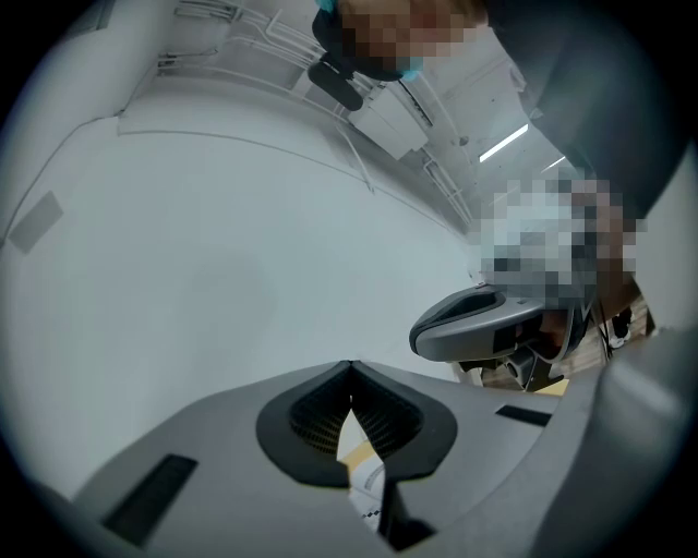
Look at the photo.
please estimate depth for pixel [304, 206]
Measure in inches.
28
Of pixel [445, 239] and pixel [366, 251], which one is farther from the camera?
pixel [445, 239]
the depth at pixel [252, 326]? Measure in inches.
16
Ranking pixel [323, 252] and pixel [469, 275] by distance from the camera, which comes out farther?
pixel [469, 275]
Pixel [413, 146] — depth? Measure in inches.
69
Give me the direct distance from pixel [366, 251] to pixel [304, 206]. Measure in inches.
15
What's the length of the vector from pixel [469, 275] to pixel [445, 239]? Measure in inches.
36
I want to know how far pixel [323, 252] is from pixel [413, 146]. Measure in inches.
86
